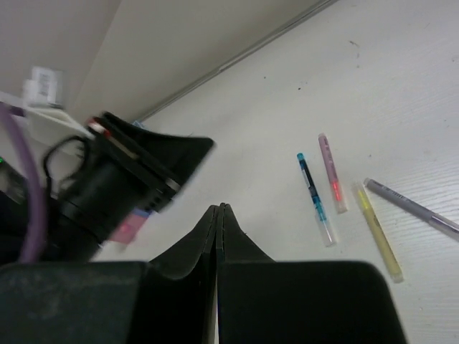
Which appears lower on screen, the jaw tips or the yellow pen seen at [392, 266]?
The yellow pen seen at [392, 266] is lower in the camera image.

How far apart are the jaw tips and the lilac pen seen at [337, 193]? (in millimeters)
Around 254 mm, I'd say.

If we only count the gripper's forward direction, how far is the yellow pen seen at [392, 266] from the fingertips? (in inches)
Looks like 1.3 in.

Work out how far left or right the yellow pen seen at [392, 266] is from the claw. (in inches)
Looks like 6.9 in right.

